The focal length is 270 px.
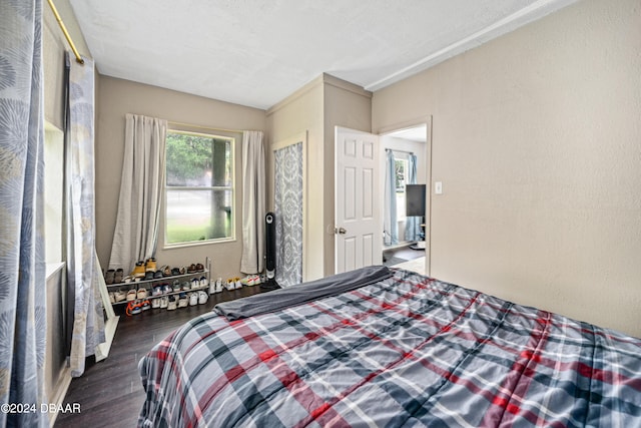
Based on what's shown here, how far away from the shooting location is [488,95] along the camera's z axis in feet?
7.23

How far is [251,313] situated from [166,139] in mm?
2884

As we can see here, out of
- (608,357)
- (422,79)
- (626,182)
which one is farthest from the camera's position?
(422,79)

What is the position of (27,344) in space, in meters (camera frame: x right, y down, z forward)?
(-1.05, 0.47, 0.96)

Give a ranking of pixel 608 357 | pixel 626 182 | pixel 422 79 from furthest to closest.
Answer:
pixel 422 79 → pixel 626 182 → pixel 608 357

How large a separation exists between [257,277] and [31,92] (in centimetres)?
318

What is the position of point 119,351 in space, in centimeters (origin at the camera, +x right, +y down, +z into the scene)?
(-166, 114, 222)

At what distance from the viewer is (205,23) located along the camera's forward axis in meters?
2.03

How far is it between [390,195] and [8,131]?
563 centimetres

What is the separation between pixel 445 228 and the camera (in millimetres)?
2541

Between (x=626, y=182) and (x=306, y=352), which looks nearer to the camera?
(x=306, y=352)

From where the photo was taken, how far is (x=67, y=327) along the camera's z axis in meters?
1.94

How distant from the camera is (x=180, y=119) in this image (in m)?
3.35

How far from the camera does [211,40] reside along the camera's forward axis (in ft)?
7.39

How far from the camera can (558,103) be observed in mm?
1854

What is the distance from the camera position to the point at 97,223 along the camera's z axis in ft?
9.61

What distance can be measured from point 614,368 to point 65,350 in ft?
10.0

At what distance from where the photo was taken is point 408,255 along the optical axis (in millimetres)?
5461

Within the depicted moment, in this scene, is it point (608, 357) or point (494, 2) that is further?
point (494, 2)

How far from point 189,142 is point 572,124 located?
3.84 metres

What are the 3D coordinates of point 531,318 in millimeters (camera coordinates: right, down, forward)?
(1027, 507, 1307)

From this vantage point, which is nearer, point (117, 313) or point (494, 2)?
point (494, 2)

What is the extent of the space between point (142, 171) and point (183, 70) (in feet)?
3.97
